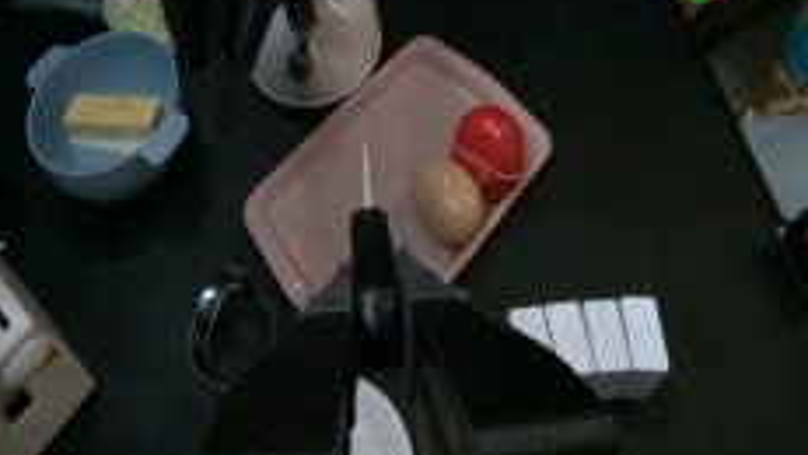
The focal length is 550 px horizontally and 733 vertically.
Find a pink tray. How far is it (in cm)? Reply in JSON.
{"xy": [410, 106], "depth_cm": 47.9}
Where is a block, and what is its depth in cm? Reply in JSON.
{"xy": [89, 113], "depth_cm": 44.0}
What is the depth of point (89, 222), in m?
0.45
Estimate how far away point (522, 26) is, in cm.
52.9
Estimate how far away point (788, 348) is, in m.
0.38
